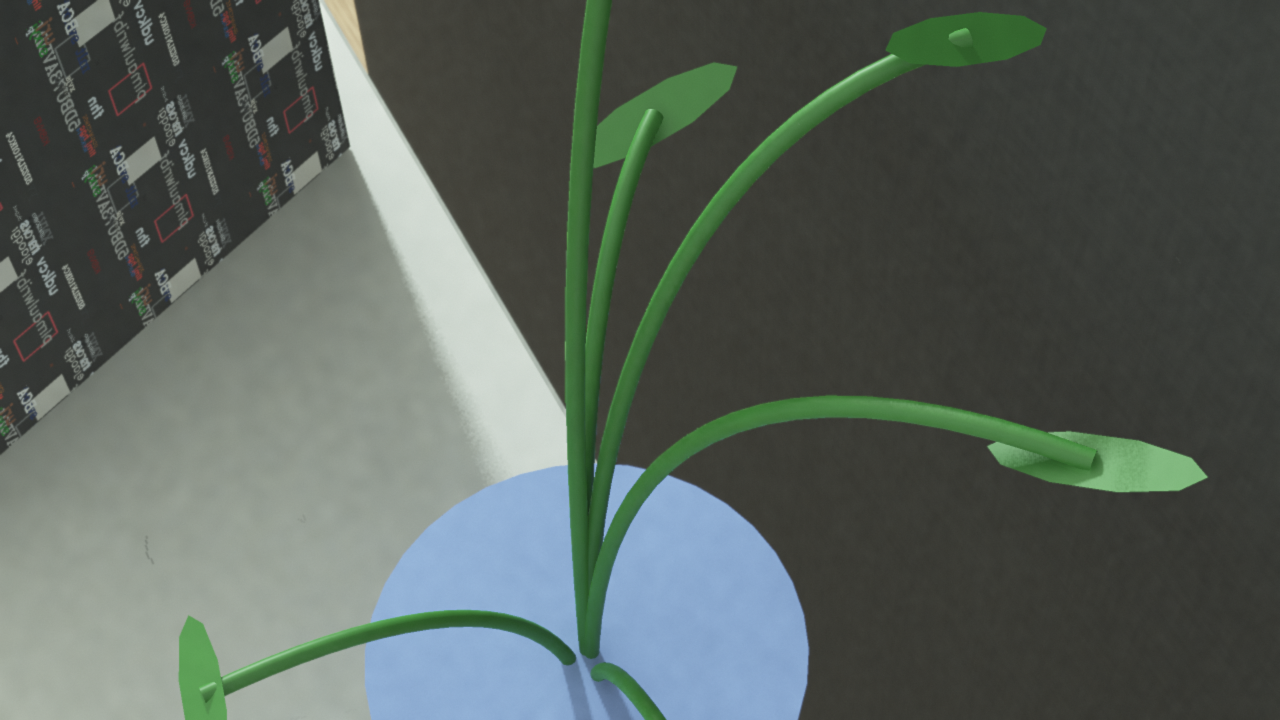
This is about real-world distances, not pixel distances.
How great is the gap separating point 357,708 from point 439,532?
0.104 metres

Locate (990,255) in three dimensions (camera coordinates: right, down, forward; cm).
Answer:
(11.9, -3.5, 66.0)

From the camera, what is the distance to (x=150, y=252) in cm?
64.6

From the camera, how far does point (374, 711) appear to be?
0.470 meters

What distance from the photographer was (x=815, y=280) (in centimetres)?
82.3

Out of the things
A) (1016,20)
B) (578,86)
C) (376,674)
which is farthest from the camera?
(376,674)

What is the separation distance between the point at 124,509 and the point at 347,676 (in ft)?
0.321

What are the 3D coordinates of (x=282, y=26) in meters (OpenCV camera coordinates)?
(-0.118, -0.110, 0.644)

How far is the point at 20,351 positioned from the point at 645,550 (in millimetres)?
239

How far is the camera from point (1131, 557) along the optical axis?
0.650m

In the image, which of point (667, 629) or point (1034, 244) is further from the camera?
point (1034, 244)

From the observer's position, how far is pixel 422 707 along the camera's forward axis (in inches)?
18.51

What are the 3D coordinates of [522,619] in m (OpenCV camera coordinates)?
(-0.027, 0.060, 0.451)

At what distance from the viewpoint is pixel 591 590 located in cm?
44.8

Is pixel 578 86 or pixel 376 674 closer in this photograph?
pixel 578 86

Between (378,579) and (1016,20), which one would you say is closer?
(1016,20)

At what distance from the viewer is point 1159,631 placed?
653 millimetres

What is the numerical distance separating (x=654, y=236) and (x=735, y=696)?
1.859 feet

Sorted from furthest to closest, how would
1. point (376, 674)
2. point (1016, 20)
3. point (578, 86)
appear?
point (376, 674), point (1016, 20), point (578, 86)

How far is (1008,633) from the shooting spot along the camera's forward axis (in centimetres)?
77.8

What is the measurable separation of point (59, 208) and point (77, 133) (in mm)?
26

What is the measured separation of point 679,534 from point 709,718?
52mm

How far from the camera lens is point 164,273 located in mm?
658
